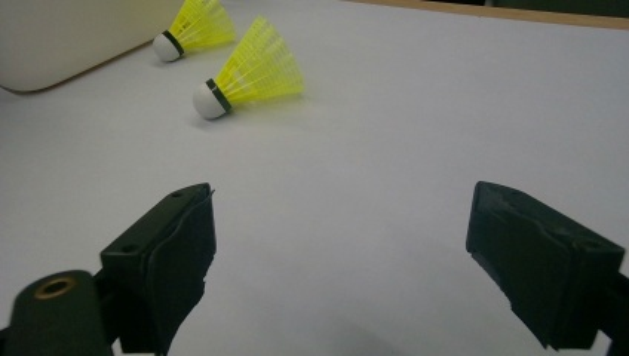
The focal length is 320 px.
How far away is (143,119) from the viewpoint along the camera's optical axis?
26.2cm

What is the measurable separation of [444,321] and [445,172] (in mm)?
90

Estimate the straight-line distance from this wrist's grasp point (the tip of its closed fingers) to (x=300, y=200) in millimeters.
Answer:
75

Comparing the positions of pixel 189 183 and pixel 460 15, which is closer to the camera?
pixel 189 183

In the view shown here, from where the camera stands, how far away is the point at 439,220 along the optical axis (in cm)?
16.8

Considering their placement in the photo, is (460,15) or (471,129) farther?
(460,15)

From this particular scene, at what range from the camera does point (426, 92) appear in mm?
257

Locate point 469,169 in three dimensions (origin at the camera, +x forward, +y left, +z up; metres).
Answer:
(0.193, -0.094, 0.006)

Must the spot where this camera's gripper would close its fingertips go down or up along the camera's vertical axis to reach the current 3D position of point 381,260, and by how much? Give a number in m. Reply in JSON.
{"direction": "down", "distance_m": 0.031}

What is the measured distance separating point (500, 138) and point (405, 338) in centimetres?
15.0

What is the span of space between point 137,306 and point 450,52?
1.072 ft

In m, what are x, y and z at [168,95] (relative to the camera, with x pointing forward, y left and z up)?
(0.286, 0.129, 0.074)

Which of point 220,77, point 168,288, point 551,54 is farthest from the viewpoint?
point 551,54

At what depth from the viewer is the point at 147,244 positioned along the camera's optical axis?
65 millimetres

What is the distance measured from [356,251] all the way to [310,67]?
7.92 inches

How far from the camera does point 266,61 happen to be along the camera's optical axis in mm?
241

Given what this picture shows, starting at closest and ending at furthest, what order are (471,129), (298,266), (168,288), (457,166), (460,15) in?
(168,288)
(298,266)
(457,166)
(471,129)
(460,15)

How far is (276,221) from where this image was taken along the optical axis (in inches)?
6.93

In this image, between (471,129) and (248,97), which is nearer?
(471,129)

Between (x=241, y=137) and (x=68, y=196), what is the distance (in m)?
0.12

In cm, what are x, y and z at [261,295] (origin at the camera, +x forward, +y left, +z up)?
(14.6, 2.3, -5.3)

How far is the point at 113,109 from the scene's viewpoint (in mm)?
277

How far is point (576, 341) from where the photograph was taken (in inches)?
2.66

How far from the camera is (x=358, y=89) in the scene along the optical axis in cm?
26.7

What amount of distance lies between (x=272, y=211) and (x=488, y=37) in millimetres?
292

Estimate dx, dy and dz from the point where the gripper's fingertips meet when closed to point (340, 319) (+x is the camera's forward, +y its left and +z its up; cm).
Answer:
(2.4, -0.2, -5.1)

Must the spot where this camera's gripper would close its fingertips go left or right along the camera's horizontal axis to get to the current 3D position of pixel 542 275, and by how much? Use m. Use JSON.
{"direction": "right", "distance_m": 0.041}
